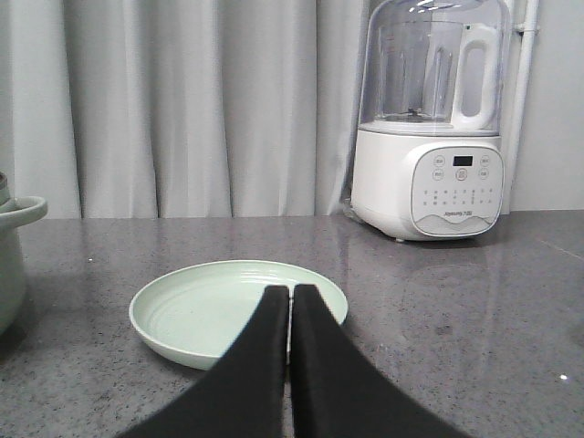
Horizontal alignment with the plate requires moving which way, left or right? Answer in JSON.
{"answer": "left"}
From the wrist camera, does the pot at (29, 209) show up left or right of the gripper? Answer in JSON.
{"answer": "left"}
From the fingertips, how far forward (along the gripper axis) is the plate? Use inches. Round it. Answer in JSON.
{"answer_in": 11}
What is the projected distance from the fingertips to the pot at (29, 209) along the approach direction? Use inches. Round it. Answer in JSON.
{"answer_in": 9}
